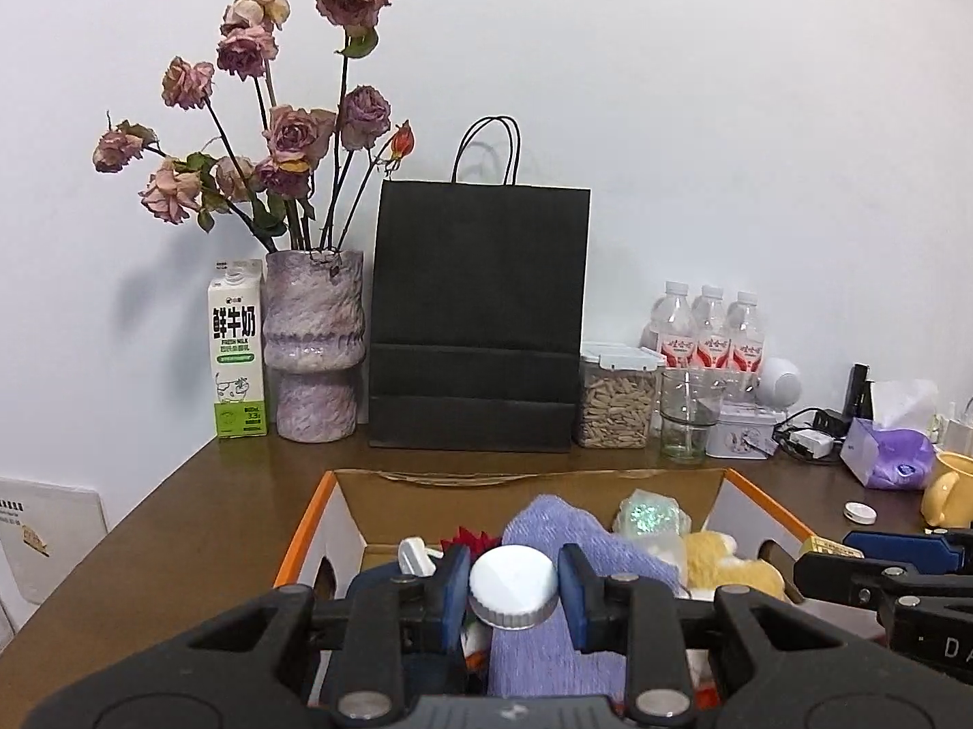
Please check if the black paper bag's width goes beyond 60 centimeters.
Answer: no
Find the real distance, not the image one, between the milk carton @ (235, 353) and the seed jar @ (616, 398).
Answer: 48.7 centimeters
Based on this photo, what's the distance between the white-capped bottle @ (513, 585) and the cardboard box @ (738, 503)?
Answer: 31.1 centimeters
